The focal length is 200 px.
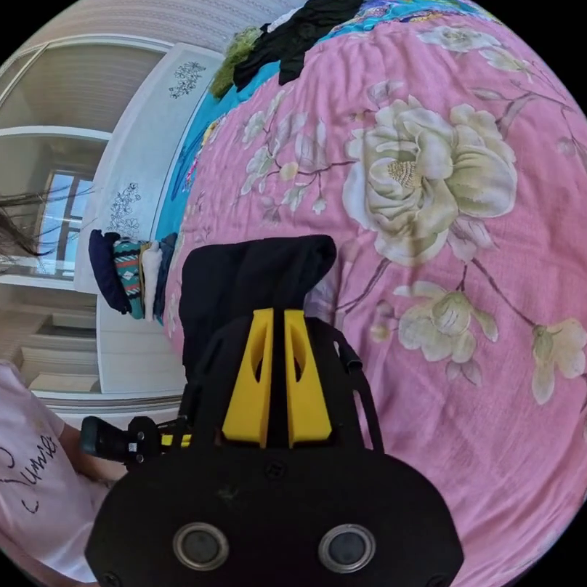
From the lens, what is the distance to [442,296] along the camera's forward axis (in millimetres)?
135

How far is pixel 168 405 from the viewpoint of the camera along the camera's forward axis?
60.70 inches

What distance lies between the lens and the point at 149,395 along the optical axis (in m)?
1.42

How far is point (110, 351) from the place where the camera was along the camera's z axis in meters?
1.16

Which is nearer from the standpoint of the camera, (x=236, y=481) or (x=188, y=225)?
(x=236, y=481)

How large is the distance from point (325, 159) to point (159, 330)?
171.6cm

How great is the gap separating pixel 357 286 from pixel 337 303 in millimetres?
27

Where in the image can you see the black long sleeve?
[247, 274]

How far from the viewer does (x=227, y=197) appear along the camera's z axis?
42.4 centimetres

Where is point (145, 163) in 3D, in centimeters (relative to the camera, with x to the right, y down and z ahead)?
(-91.9, -86.1, 95.6)

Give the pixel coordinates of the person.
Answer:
[7,456]

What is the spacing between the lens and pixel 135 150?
0.89 meters

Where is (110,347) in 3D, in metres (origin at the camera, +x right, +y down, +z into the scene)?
(-1.430, 0.395, 1.157)

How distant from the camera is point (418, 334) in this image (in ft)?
0.47

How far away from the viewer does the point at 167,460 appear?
38 mm

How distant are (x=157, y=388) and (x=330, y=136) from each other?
2077 mm

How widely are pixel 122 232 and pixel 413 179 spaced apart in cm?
143.7

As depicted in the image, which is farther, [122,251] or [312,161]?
[122,251]
